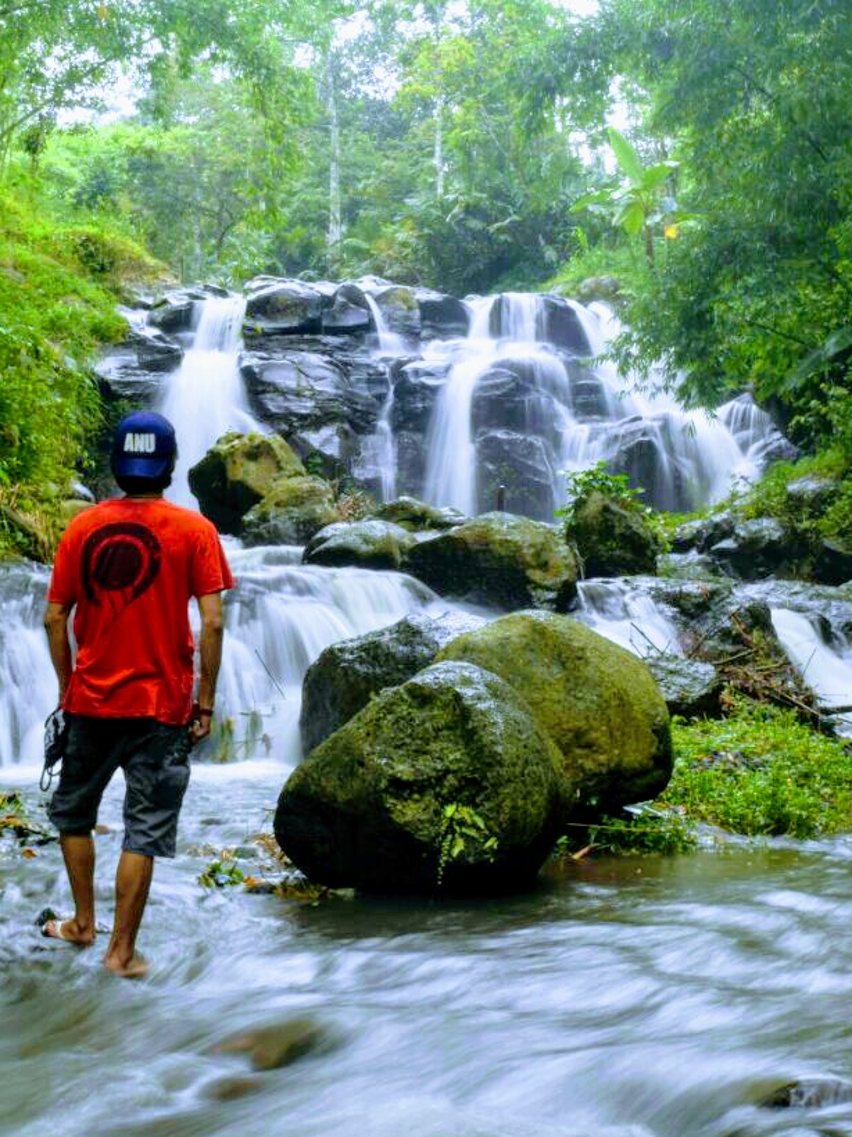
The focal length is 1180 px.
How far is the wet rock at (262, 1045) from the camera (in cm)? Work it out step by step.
Opposite edges: (215, 1051), (324, 1030)
Actual span ≈ 32.6 cm
Span in the image = √((324 - 215)² + (1051 - 1030)²) = 111 px
Depth = focal length × actual span / span in the image = 1180 × 32.6 / 111 = 346.6 cm
